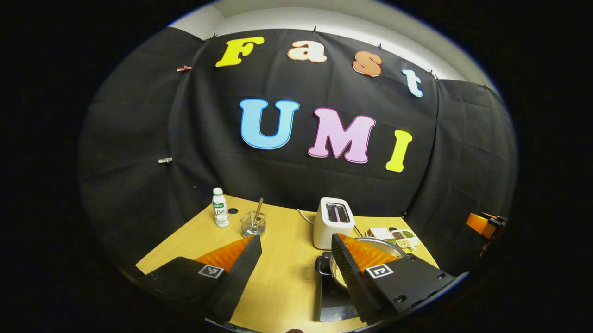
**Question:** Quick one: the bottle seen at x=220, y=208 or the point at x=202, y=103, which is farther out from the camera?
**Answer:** The point at x=202, y=103.

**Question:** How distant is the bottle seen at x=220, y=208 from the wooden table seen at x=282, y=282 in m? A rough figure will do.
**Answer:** 0.40 m.

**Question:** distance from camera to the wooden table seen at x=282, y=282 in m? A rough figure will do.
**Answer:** 0.34 m.

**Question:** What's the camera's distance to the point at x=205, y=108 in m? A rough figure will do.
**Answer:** 0.73 m.

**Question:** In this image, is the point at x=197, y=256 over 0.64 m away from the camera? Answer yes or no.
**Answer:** No.

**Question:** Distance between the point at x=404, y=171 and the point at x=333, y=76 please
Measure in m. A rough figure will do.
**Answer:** 0.83 m.

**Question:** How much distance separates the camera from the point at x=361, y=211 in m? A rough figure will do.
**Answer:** 0.94 m.

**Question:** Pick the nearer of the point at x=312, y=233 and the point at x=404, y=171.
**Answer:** The point at x=312, y=233.

